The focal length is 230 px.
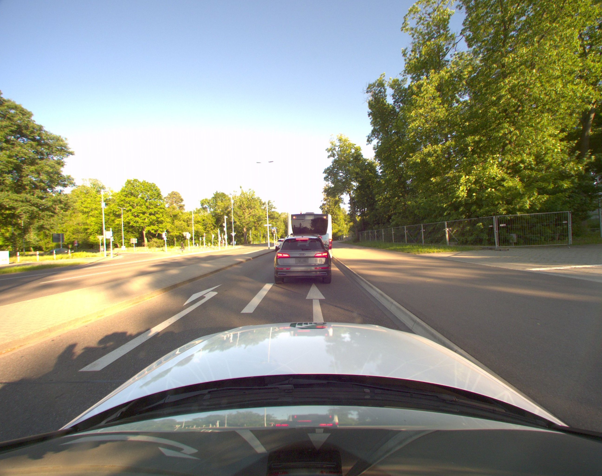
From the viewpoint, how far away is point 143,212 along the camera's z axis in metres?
69.0

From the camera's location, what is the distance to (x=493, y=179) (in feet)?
61.0

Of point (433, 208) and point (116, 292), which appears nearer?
point (116, 292)

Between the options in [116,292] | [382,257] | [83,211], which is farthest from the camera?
[83,211]

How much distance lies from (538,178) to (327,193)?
3147 centimetres

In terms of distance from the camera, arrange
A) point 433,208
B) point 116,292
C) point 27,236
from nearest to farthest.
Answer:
point 116,292 < point 433,208 < point 27,236

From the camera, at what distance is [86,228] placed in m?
65.6

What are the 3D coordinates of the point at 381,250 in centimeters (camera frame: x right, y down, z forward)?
(627, 114, 1840)

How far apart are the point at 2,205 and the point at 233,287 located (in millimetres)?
36260

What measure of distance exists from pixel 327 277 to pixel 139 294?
5.29m

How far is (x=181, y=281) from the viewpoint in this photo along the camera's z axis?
770 centimetres

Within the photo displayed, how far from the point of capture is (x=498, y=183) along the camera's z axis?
1568 centimetres

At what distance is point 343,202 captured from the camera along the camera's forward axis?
4427 cm

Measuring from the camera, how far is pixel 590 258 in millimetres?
8168

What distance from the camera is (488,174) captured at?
16.2m

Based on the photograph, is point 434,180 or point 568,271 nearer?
point 568,271

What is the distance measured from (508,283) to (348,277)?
4.47m

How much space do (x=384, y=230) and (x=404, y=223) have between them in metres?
8.22

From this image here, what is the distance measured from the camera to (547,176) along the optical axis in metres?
13.7

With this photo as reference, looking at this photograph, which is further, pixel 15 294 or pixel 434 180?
pixel 434 180

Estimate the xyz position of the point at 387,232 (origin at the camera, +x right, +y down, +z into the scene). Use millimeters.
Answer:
(11752, -566, 32231)

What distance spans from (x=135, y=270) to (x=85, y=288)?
19.3 ft

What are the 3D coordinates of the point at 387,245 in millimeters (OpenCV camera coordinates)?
(7820, 858, 21519)
